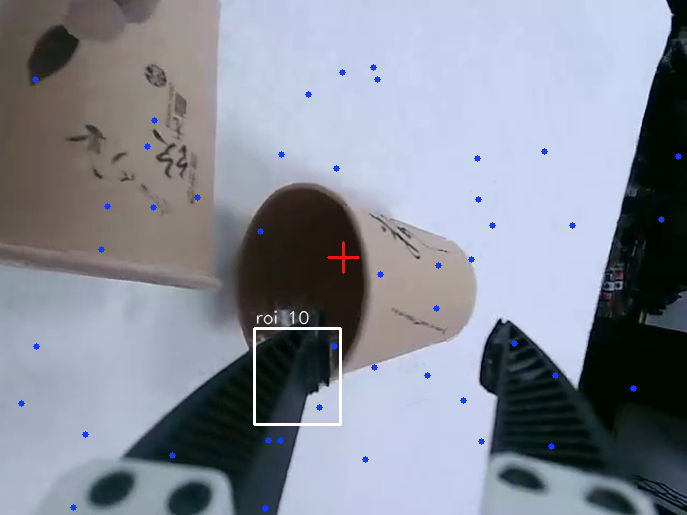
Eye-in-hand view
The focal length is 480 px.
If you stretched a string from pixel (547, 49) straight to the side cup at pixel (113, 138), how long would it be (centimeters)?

31.4 centimeters.

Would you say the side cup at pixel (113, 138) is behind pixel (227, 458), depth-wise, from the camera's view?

Yes.

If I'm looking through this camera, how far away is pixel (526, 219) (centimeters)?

33.3 centimeters.

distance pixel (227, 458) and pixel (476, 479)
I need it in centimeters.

28.3 centimeters.

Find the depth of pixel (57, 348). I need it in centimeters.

16.3 centimeters.

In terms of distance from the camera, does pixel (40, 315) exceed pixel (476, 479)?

No.

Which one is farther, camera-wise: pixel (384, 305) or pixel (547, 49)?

Pixel (547, 49).

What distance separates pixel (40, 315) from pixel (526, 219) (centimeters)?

28.5 centimeters.

